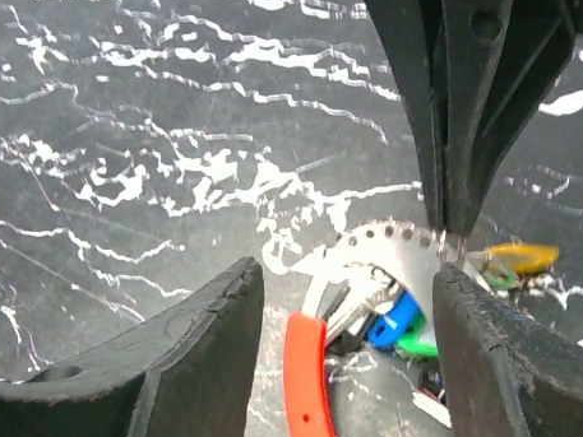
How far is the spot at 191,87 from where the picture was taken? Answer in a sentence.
The range from the camera to the spot at 191,87 is 37.8 centimetres.
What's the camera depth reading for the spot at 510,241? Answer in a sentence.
Relative to the camera, the spot at 510,241 sits at a depth of 25.1 centimetres.
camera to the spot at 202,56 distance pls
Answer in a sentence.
The spot at 202,56 sits 39.6 centimetres from the camera.
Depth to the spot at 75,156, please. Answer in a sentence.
The distance between the lens and the spot at 75,156 is 36.5 centimetres.
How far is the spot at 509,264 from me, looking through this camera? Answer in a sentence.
The estimated depth of the spot at 509,264 from the camera is 23.0 centimetres.
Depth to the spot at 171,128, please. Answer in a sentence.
The spot at 171,128 is at a depth of 35.9 centimetres.
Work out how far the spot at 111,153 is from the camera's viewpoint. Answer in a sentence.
The distance from the camera to the spot at 111,153 is 35.8 centimetres.
